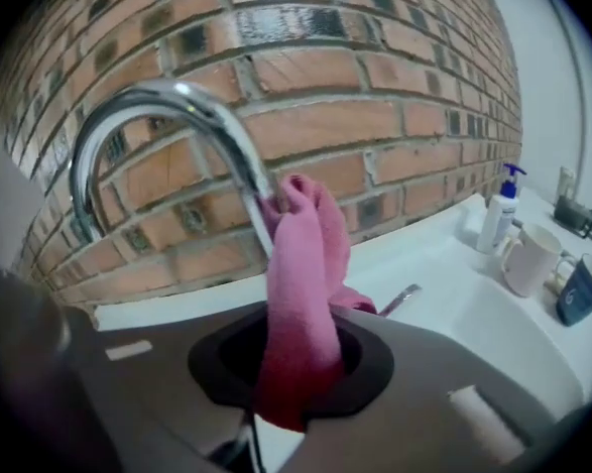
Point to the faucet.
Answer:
(163, 106)

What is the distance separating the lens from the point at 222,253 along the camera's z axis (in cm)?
18.3

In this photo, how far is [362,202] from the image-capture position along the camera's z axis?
0.188 m

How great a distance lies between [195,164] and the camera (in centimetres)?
12.6

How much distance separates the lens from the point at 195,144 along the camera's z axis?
0.116 m

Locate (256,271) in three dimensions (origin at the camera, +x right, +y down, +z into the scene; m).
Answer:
(-0.055, 0.050, 0.208)

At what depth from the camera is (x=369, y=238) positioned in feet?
0.733

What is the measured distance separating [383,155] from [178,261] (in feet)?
0.994

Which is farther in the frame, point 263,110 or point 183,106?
point 263,110

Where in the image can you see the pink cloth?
(308, 266)

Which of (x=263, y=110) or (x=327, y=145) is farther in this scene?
(x=327, y=145)

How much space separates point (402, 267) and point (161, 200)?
329mm

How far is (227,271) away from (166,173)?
0.466 feet

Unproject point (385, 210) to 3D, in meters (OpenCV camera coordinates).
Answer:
(0.132, -0.038, 0.203)

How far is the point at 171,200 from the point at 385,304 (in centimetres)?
29.1

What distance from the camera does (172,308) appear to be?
197 millimetres

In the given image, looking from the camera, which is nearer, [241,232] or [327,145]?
[327,145]

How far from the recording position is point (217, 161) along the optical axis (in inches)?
5.12

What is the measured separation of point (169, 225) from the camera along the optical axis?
0.492 ft
